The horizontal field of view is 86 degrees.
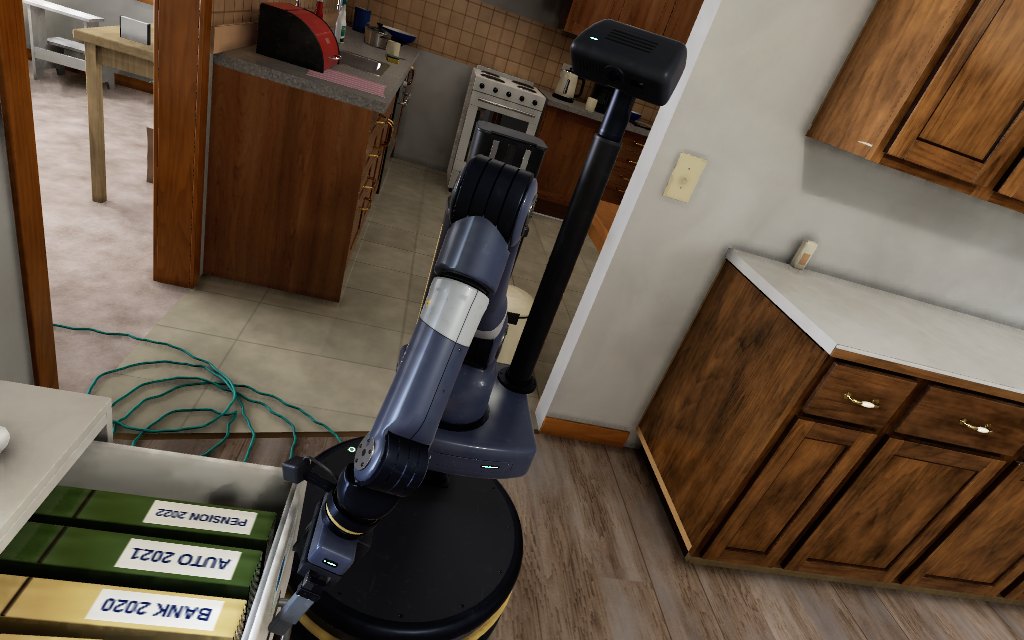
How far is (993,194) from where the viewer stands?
4.924 ft

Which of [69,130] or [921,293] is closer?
[921,293]

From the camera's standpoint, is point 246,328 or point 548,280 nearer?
point 548,280

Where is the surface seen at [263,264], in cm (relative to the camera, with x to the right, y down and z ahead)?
(-108.2, -24.2, 241.0)

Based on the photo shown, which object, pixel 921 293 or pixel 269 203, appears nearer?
pixel 921 293

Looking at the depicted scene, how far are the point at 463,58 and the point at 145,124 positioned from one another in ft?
7.803

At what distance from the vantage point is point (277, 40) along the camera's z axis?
2194mm

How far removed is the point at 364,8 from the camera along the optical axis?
430.4cm

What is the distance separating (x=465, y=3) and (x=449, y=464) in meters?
4.335

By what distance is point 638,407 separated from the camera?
2154 millimetres

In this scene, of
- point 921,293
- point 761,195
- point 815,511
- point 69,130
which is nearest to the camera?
point 815,511

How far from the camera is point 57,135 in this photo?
3172 millimetres

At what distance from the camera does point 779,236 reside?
184.1 centimetres

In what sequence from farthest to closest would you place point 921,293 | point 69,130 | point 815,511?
point 69,130
point 921,293
point 815,511

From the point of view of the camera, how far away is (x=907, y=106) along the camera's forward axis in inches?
53.44

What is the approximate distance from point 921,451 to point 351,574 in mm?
1523

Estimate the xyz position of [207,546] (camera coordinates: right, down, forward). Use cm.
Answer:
(-37.9, 28.2, 68.9)

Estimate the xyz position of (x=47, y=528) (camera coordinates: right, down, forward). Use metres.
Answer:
(-0.545, 0.245, 0.649)

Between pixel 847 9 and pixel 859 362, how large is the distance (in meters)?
0.970

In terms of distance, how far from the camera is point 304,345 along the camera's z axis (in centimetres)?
218.6

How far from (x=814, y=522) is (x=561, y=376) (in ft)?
3.005

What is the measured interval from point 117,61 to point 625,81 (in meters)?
2.524

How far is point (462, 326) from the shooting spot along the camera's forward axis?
0.658 m
